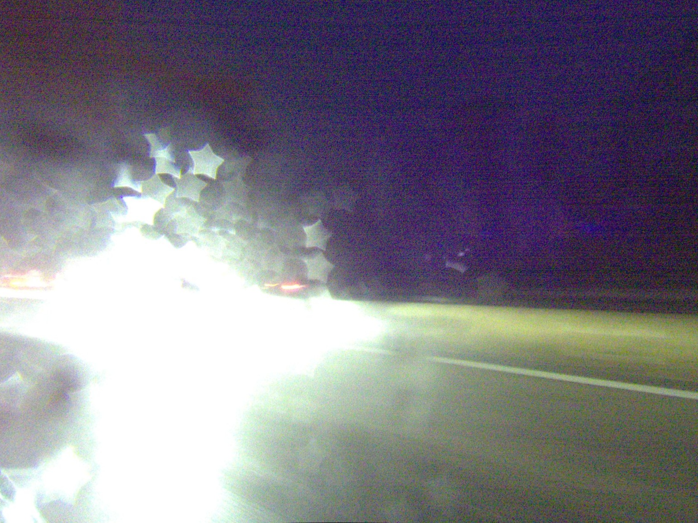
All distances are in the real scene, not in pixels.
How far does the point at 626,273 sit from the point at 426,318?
141 feet

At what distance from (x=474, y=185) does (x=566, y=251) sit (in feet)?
68.8

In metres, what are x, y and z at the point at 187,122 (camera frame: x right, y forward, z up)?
(-0.52, 1.38, 0.43)

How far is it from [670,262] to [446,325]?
32.9 meters

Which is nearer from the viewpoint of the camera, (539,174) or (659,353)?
(659,353)

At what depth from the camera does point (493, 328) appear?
7233mm

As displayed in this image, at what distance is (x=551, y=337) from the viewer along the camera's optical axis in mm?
6641

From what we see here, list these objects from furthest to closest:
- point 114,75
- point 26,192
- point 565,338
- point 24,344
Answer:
point 24,344 → point 565,338 → point 26,192 → point 114,75

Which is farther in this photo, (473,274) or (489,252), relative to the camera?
(489,252)

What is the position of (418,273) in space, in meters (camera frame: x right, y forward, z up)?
(9.80, 61.66, -1.69)

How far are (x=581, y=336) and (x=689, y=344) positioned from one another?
1.23 m

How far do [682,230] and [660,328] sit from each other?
33183 millimetres

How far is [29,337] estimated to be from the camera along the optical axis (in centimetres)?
1099

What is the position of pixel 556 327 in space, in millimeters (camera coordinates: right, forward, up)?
(3142, 6652, -971)

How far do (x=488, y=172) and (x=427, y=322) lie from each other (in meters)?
57.5

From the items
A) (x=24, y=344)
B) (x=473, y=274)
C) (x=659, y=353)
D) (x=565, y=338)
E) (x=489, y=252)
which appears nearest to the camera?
(x=659, y=353)

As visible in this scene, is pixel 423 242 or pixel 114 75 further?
pixel 423 242

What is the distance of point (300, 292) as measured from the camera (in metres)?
14.2

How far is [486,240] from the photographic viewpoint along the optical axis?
60726mm

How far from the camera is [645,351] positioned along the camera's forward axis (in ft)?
19.3

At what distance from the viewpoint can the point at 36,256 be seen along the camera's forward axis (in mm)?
11298

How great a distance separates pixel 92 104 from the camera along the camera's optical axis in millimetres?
1106

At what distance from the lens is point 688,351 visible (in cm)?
561
